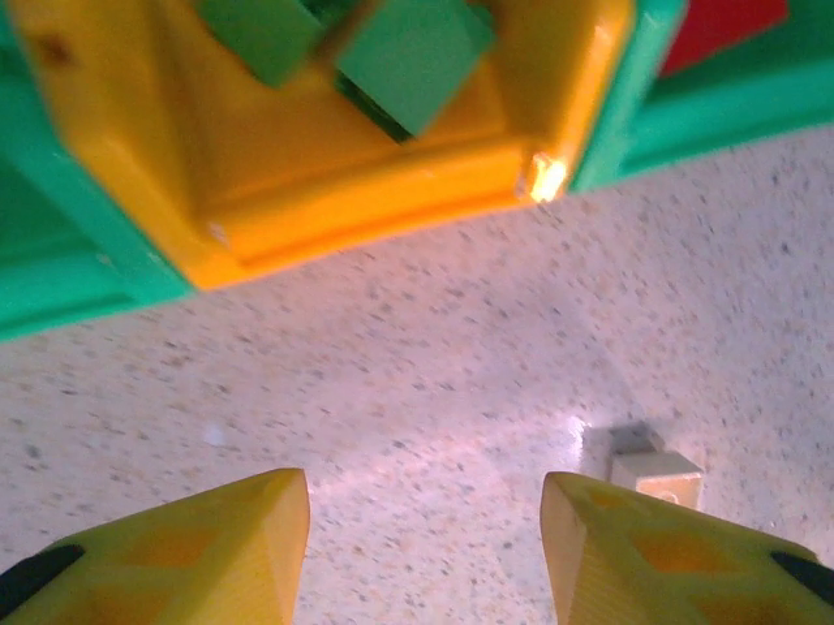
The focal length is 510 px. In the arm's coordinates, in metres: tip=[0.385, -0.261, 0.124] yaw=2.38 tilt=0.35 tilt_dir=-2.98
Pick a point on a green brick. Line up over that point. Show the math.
Green brick: pixel (418, 48)
Where the gripper would land: (365, 346)
Gap right in the image ≈ 0.014 m
Gap up in the image ≈ 0.098 m
Image right, in the arm's axes = (cos(yaw), sin(yaw)) = (cos(2.38), sin(2.38)) = (-0.724, 0.690)
Image up, in the arm's axes = (-sin(yaw), cos(yaw)) = (-0.690, -0.724)
Move = gap right * image right + gap up * image up = 0.014 * (-0.724, 0.690) + 0.098 * (-0.690, -0.724) = (-0.078, -0.061) m
New position = tip + move = (0.385, -0.261) + (-0.078, -0.061) = (0.307, -0.322) m
Length of the move = sqrt((-0.078)^2 + (-0.061)^2) = 0.099 m
Lined up before the move (within 0.02 m)? 0.099 >= 0.02, so no
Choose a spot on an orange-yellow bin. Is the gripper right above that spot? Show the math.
Orange-yellow bin: pixel (250, 179)
Where the gripper would land: (365, 346)
Gap right in the image ≈ -0.038 m
Gap up in the image ≈ 0.063 m
Image right, in the arm's axes = (cos(yaw), sin(yaw)) = (cos(2.38), sin(2.38)) = (-0.724, 0.690)
Image up, in the arm's axes = (-sin(yaw), cos(yaw)) = (-0.690, -0.724)
Move = gap right * image right + gap up * image up = -0.038 * (-0.724, 0.690) + 0.063 * (-0.690, -0.724) = (-0.016, -0.072) m
New position = tip + move = (0.385, -0.261) + (-0.016, -0.072) = (0.369, -0.333) m
Length of the move = sqrt((-0.016)^2 + (-0.072)^2) = 0.074 m
Lined up (within 0.02 m)? 0.074 >= 0.02, so no
